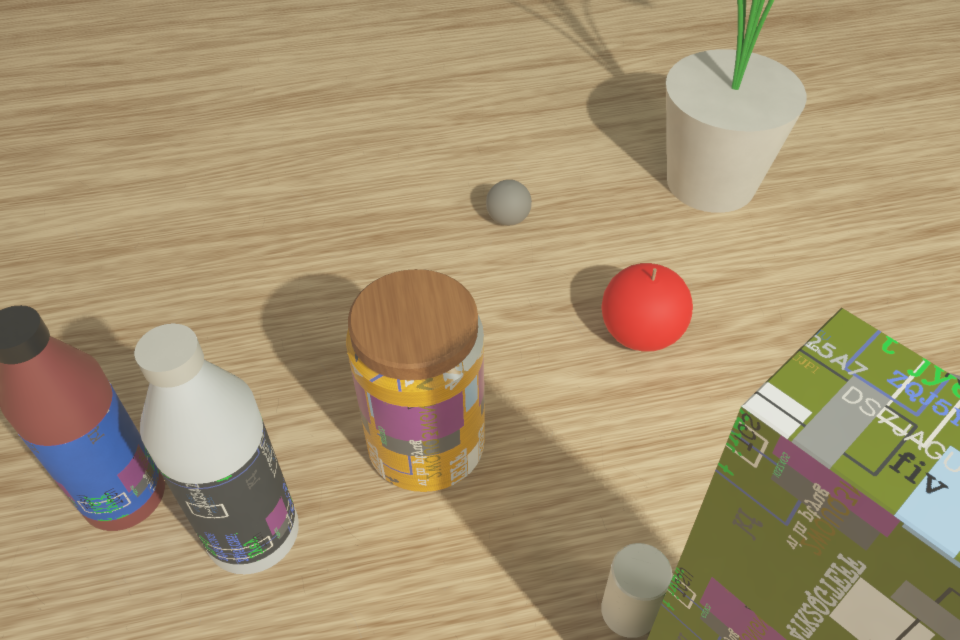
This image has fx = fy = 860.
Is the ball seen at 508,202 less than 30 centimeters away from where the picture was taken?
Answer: no
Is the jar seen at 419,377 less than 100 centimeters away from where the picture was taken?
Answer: yes
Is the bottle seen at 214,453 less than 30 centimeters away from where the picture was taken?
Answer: no
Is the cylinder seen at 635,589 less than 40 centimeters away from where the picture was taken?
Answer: no
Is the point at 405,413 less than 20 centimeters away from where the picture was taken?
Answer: no
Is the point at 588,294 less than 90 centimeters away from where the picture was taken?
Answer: yes
